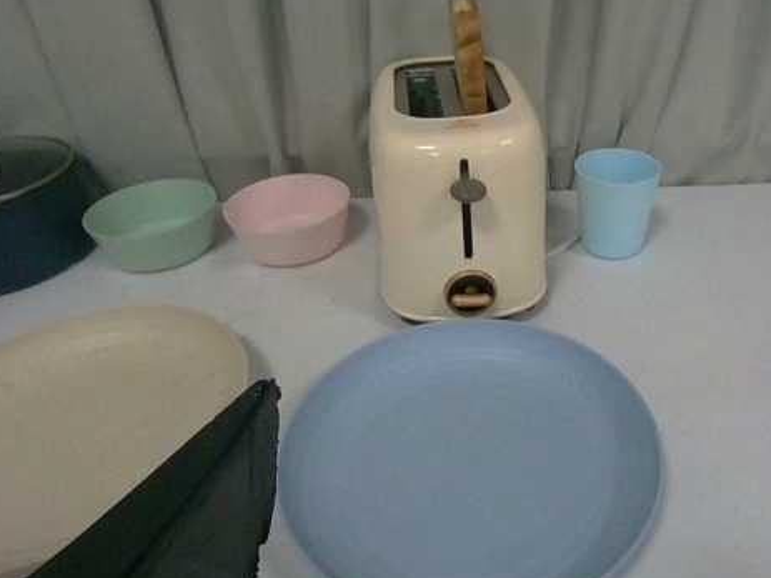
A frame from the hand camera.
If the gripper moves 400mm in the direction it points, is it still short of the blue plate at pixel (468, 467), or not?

no

